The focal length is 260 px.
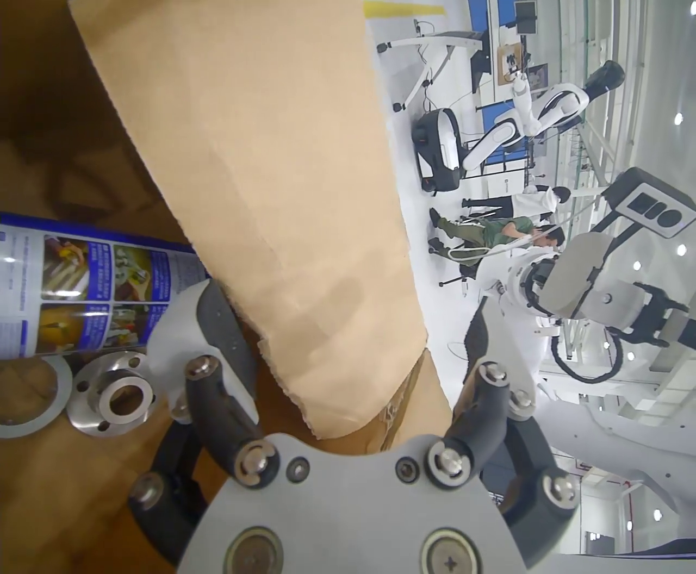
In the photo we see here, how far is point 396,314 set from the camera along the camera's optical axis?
0.175m

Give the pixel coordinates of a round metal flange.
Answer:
[116,400]

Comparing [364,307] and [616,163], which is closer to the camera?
[364,307]

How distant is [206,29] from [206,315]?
91mm

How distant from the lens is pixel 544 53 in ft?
14.237

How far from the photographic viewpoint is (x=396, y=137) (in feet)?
6.785

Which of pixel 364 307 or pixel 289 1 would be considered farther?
pixel 364 307

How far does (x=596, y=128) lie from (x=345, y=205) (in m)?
7.421

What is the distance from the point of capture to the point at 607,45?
12.025 feet

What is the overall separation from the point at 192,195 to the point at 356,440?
6.30 inches

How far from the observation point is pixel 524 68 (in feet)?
5.714

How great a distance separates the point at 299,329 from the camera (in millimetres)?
123

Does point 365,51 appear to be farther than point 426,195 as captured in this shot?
No

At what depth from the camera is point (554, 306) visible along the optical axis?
17.2 centimetres

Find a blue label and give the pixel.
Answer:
[81,293]

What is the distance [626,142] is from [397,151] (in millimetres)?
5461

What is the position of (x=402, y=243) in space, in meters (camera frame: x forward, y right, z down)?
(0.163, 0.030, -0.027)

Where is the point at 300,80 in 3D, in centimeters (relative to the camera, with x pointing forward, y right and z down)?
(9.7, -2.1, -8.0)

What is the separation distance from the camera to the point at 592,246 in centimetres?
15.9
